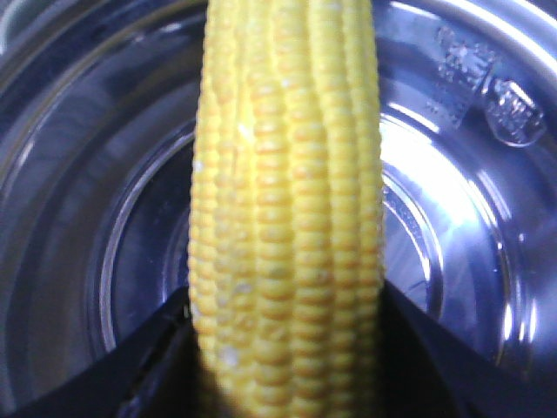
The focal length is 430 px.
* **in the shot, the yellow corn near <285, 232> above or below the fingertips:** above
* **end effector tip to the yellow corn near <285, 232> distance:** 4 centimeters
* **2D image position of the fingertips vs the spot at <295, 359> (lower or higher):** higher
